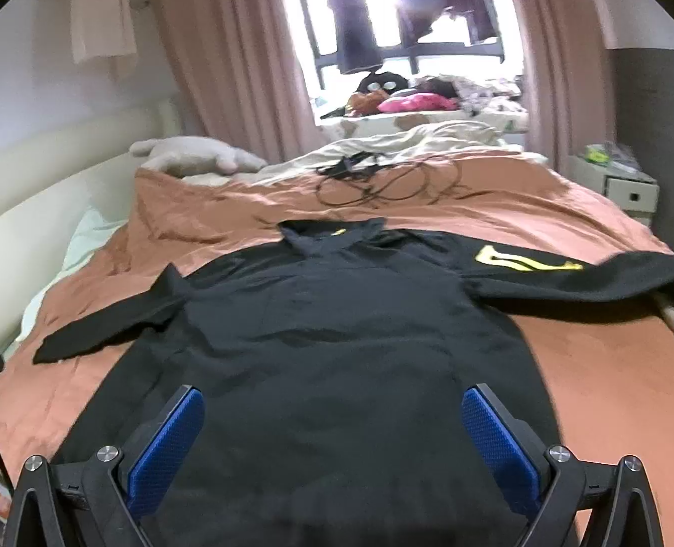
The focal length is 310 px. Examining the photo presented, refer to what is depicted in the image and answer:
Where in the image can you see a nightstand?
(629,190)

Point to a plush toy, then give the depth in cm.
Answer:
(193, 155), 108.1 cm

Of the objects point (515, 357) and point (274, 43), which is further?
point (274, 43)

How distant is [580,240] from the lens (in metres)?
0.493

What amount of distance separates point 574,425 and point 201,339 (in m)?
0.487

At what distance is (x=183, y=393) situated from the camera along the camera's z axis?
0.099m

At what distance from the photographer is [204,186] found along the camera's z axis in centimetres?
101.6

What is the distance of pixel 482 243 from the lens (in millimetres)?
545

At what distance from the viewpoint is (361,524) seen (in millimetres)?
177

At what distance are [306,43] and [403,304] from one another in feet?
8.429

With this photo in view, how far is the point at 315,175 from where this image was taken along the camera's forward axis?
3.083ft

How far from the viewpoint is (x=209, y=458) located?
0.800ft

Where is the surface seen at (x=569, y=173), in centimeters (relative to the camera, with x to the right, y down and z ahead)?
(127.1, -58.1, 128.6)

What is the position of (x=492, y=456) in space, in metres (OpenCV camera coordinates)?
(0.053, 0.060, 0.081)

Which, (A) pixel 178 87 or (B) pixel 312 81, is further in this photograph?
(B) pixel 312 81

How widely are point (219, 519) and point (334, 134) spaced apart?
171.6 cm

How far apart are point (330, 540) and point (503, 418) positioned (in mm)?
184

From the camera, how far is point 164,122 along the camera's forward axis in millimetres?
1494

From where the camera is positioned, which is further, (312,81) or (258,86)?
(312,81)
